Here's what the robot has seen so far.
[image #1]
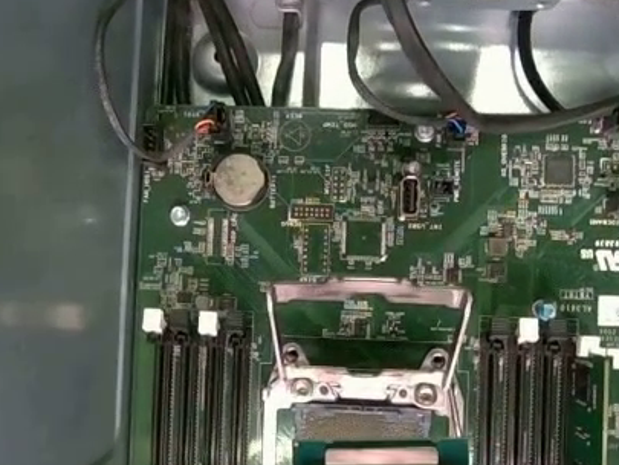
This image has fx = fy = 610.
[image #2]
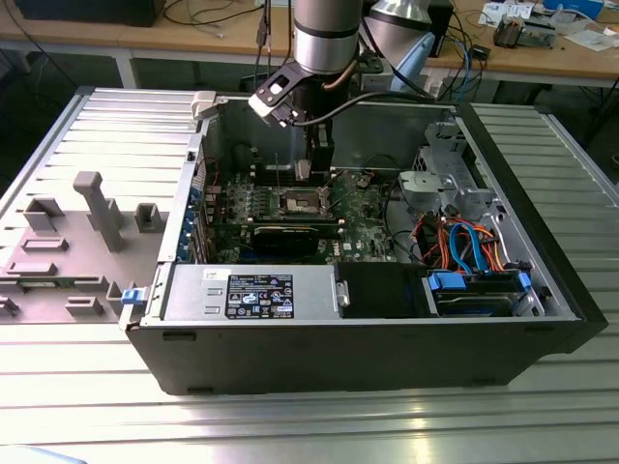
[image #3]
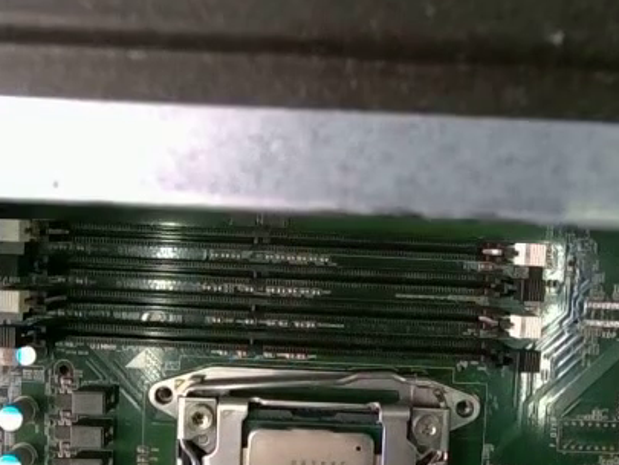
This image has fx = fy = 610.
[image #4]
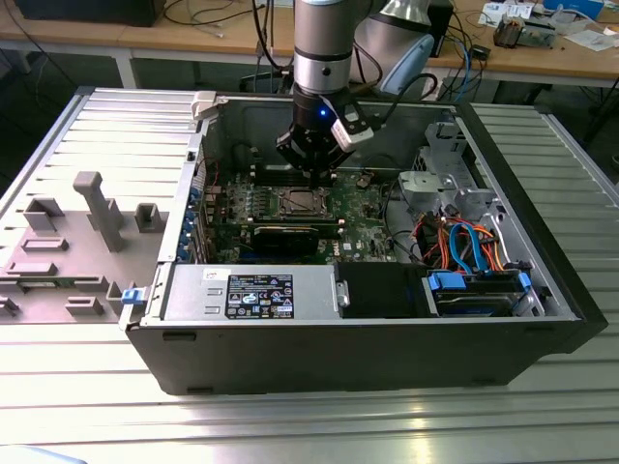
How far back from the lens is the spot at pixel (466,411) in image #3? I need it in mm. Somewhere near 187mm.
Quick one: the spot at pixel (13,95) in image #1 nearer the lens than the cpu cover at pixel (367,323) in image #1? yes
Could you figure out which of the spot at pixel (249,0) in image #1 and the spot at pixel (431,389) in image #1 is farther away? The spot at pixel (249,0) in image #1.
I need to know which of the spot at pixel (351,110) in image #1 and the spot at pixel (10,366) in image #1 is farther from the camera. Farther: the spot at pixel (351,110) in image #1
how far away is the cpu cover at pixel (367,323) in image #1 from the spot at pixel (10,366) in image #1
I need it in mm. Estimated: 124mm.
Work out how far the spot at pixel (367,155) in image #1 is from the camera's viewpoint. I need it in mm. 236mm.
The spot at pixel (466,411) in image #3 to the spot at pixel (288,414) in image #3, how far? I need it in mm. 56mm or so.
